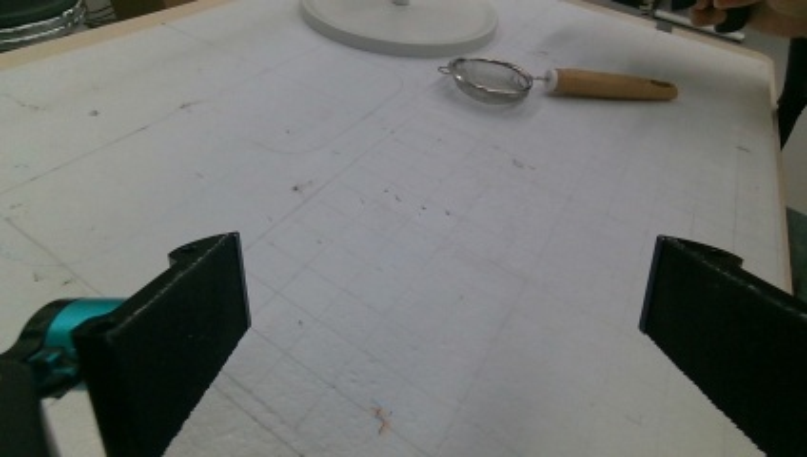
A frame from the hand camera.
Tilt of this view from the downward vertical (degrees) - 44 deg
